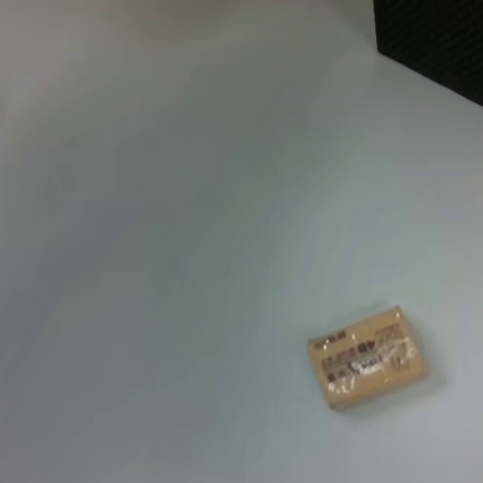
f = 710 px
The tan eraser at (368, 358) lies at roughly 8 inches from the camera.
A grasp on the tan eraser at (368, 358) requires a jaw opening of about 1 inch.
